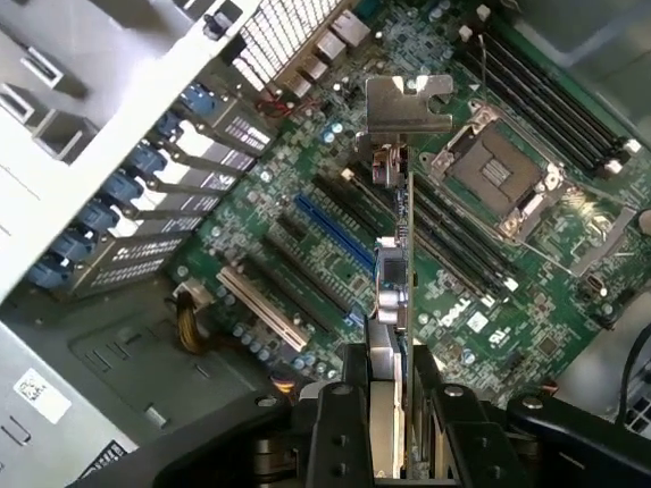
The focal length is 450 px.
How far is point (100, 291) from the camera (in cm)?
27.6
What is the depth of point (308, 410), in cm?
10.6
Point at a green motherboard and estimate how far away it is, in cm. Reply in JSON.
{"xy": [509, 309], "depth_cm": 34.0}
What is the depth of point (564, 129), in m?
0.333
